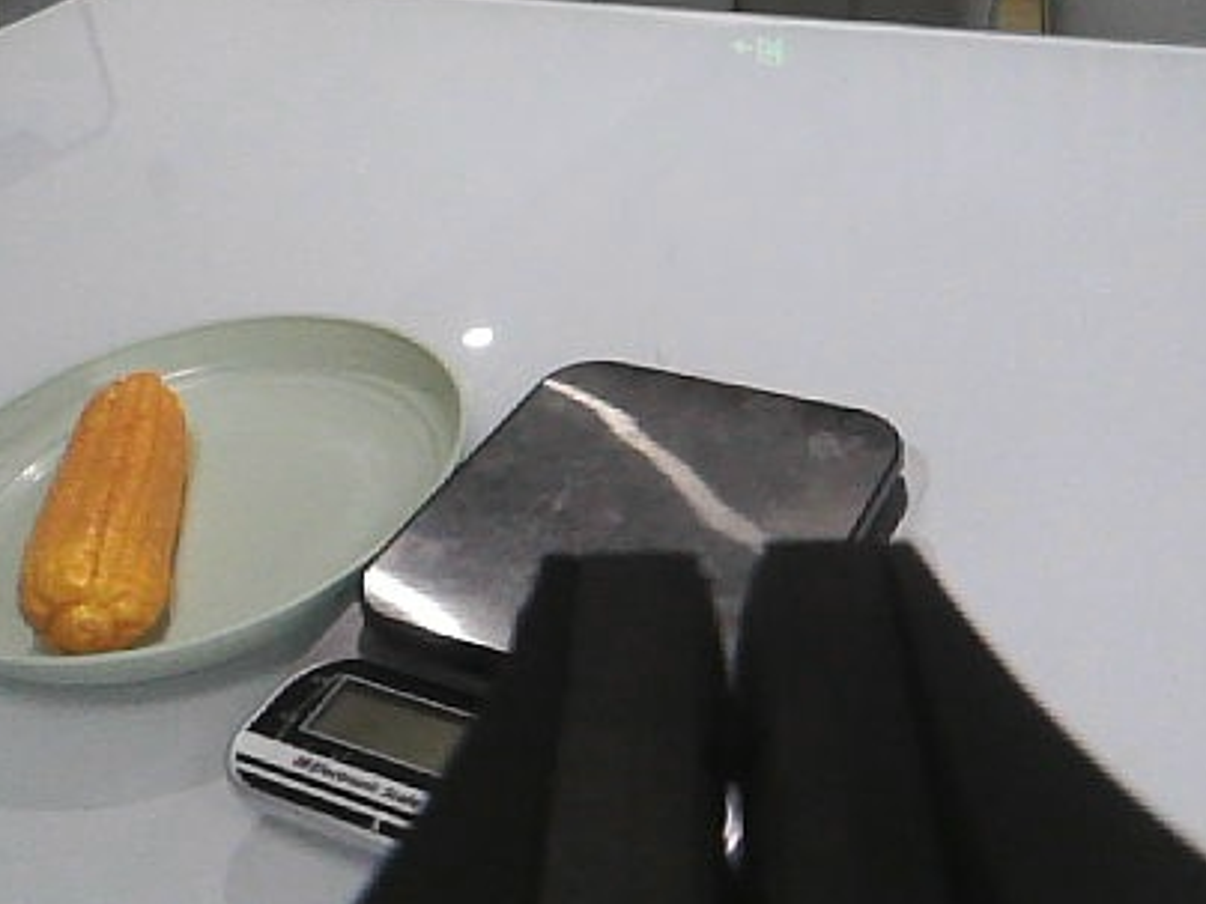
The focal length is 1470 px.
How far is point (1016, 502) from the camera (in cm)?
51.0
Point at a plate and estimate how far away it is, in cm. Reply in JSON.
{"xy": [323, 419], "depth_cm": 57.4}
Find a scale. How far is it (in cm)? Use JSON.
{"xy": [616, 457], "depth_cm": 48.7}
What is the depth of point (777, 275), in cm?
66.1
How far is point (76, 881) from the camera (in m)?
0.406
